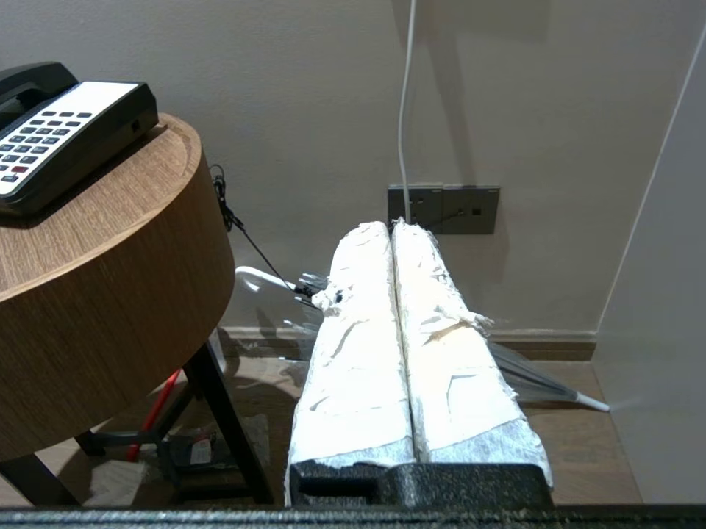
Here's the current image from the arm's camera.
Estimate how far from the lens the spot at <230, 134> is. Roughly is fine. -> Roughly 28 inches
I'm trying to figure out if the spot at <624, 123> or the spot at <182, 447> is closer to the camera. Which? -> The spot at <624, 123>
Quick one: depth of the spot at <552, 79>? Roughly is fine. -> Roughly 25 inches
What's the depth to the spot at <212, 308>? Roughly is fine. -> Roughly 19 inches
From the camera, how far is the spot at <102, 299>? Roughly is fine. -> Roughly 14 inches
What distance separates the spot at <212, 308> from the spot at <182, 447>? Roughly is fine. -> Roughly 19 inches
